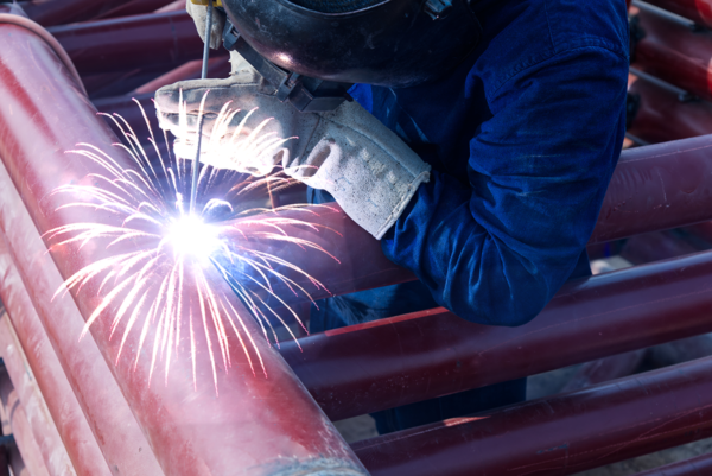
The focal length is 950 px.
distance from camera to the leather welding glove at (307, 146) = 43.9 in
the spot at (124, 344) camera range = 32.5 in
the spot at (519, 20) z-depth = 38.0 in
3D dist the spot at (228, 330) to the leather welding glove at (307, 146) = 14.2 in
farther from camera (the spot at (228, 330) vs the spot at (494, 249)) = The spot at (494, 249)
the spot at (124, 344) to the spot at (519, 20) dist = 19.8 in
